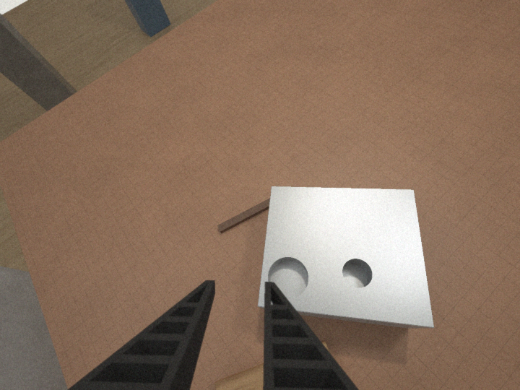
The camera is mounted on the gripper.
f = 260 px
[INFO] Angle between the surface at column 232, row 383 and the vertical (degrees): 90
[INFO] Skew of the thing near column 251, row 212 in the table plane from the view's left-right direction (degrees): 26
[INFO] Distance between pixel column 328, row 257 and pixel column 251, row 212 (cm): 11.3
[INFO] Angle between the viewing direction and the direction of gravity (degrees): 29
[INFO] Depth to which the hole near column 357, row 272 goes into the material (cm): 2.1
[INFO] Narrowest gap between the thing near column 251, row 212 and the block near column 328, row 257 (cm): 0.6
